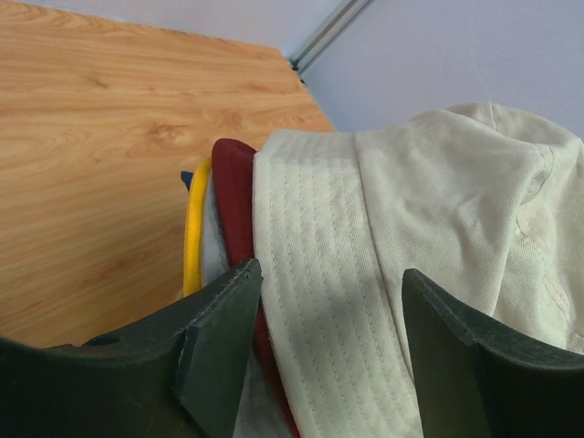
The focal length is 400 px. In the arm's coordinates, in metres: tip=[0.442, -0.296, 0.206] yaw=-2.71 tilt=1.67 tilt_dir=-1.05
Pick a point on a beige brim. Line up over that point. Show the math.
Beige brim: at (329, 274)
Going straight down, the gripper lands at: (306, 288)
Gap right in the image ≈ 0.006 m
Gap up in the image ≈ 0.007 m
Image right, in the arm's axes = (cos(yaw), sin(yaw)) = (cos(-2.71), sin(-2.71)) = (-0.908, -0.418)
Image up, in the arm's axes = (-sin(yaw), cos(yaw)) = (0.418, -0.908)
Move = gap right * image right + gap up * image up = 0.006 * (-0.908, -0.418) + 0.007 * (0.418, -0.908) = (-0.003, -0.009) m
Target = tip + move = (0.442, -0.296) + (-0.003, -0.009) = (0.439, -0.305) m
Length of the move = sqrt((-0.003)^2 + (-0.009)^2) = 0.009 m
Lined up before the move (within 0.02 m)? 0.009 < 0.02, so yes
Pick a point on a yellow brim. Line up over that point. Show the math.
Yellow brim: at (196, 219)
Going straight down, the gripper lands at: (306, 288)
Gap right in the image ≈ -0.045 m
Gap up in the image ≈ 0.022 m
Image right, in the arm's axes = (cos(yaw), sin(yaw)) = (cos(-2.71), sin(-2.71)) = (-0.908, -0.418)
Image up, in the arm's axes = (-sin(yaw), cos(yaw)) = (0.418, -0.908)
Move = gap right * image right + gap up * image up = -0.045 * (-0.908, -0.418) + 0.022 * (0.418, -0.908) = (0.050, -0.001) m
Target = tip + move = (0.442, -0.296) + (0.050, -0.001) = (0.492, -0.297) m
Length of the move = sqrt(0.050^2 + (-0.001)^2) = 0.050 m
Lined up before the move (within 0.02 m)? 0.050 >= 0.02, so no
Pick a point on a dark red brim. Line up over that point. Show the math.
Dark red brim: at (232, 182)
Going straight down, the gripper lands at: (306, 288)
Gap right in the image ≈ -0.040 m
Gap up in the image ≈ 0.037 m
Image right, in the arm's axes = (cos(yaw), sin(yaw)) = (cos(-2.71), sin(-2.71)) = (-0.908, -0.418)
Image up, in the arm's axes = (-sin(yaw), cos(yaw)) = (0.418, -0.908)
Move = gap right * image right + gap up * image up = -0.040 * (-0.908, -0.418) + 0.037 * (0.418, -0.908) = (0.052, -0.017) m
Target = tip + move = (0.442, -0.296) + (0.052, -0.017) = (0.494, -0.313) m
Length of the move = sqrt(0.052^2 + (-0.017)^2) = 0.055 m
Lined up before the move (within 0.02 m)? 0.055 >= 0.02, so no
